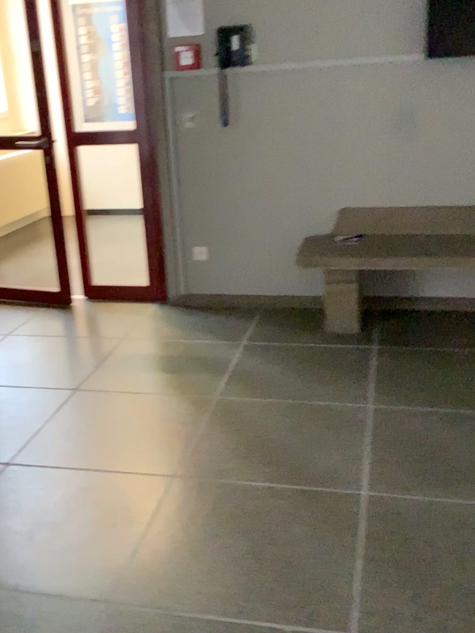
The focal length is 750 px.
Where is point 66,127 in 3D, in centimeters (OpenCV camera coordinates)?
(-105, -117, 451)

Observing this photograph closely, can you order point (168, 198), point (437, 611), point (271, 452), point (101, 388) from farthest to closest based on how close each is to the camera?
1. point (168, 198)
2. point (101, 388)
3. point (271, 452)
4. point (437, 611)

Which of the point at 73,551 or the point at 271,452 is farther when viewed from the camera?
the point at 271,452

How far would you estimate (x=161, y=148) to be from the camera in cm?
441

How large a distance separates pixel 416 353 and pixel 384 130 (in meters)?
1.26

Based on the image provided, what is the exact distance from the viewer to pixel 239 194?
4.43m

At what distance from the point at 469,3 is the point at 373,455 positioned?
2367 millimetres

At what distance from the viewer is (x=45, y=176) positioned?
4593 mm

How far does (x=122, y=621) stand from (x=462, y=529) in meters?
1.09

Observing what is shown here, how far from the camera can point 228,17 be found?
4.10 m

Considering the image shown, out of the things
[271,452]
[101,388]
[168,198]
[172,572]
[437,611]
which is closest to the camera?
[437,611]

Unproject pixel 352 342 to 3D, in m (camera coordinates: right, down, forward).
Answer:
(0.60, 0.14, 3.96)

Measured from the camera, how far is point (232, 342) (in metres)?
4.05

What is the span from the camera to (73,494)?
2693 mm

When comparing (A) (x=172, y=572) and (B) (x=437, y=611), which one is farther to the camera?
(A) (x=172, y=572)

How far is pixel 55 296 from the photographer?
15.7ft

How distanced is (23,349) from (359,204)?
6.74 ft

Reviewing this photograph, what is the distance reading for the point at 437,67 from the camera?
3.97 metres

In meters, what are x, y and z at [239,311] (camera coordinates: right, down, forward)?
(0.01, -0.03, 4.50)

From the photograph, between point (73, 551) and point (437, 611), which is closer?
point (437, 611)

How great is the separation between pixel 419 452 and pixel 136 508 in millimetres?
1078

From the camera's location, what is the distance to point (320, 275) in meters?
4.16

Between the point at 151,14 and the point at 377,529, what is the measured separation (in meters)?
3.10
